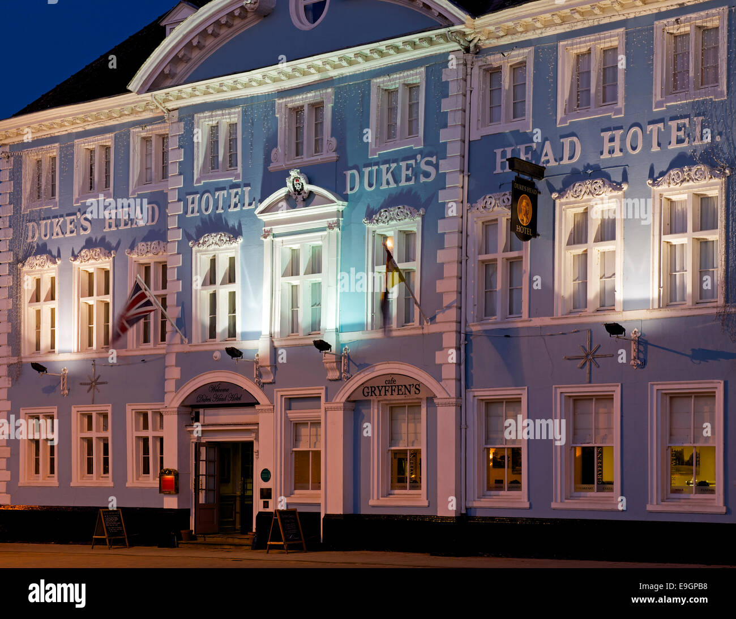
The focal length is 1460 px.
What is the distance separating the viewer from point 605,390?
2678 cm

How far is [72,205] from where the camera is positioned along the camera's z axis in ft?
118

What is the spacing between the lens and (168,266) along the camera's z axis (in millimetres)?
33781

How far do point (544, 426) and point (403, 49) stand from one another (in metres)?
8.34

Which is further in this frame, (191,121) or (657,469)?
(191,121)

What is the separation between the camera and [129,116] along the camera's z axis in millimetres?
35062

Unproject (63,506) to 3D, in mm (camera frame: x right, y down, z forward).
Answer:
(-7349, 4743, 35125)

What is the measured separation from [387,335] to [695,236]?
6927 mm

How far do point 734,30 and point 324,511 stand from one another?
12645 millimetres

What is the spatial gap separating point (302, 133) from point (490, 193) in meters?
5.25

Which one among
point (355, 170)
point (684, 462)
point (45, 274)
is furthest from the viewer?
point (45, 274)

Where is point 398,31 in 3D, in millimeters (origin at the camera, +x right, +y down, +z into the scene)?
(628, -5765, 30188)

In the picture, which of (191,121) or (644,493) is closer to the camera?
(644,493)

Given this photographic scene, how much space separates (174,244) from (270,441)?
537 centimetres

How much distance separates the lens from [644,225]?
26.5m

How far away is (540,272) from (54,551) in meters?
12.7

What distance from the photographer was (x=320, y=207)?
31.0 meters

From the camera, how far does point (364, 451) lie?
98.9 ft

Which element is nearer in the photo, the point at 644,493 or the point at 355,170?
the point at 644,493

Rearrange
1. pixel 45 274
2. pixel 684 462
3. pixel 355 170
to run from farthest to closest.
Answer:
pixel 45 274
pixel 355 170
pixel 684 462

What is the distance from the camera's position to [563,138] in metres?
27.7

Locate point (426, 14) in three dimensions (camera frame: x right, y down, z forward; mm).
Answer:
(1181, -5998, 29656)

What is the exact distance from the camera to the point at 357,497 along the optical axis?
98.9ft
